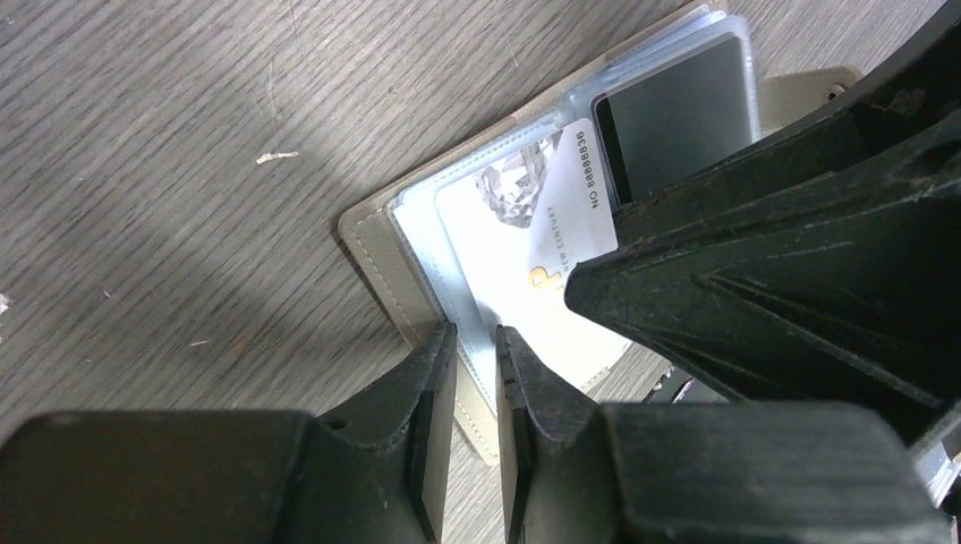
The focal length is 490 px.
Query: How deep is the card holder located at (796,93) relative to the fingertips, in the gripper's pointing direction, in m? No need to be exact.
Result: 0.09 m.
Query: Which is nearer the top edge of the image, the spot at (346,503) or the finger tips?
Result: The finger tips are nearer the top of the image than the spot at (346,503).
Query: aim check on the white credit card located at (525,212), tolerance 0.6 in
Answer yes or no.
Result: no
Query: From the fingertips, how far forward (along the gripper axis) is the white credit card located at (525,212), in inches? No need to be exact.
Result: That'd be 1 in.
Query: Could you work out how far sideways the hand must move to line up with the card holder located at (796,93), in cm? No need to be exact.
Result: I'd say 12 cm to the right.
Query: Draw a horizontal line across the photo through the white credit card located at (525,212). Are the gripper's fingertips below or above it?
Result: The gripper's fingertips appear below the white credit card located at (525,212) in the photo.
